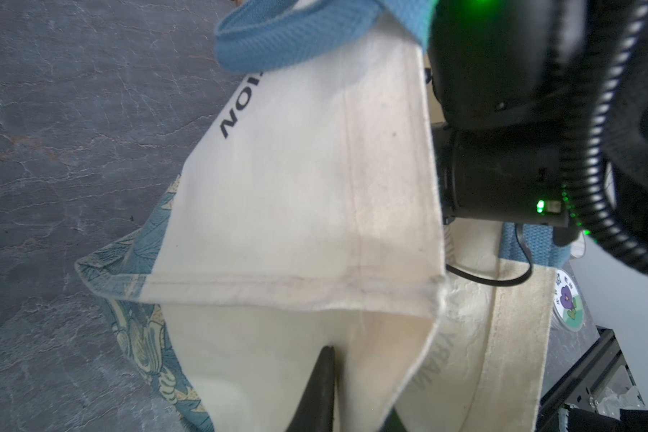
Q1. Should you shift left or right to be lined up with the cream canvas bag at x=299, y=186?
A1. left

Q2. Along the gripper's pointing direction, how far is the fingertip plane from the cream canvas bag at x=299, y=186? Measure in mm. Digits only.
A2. 20

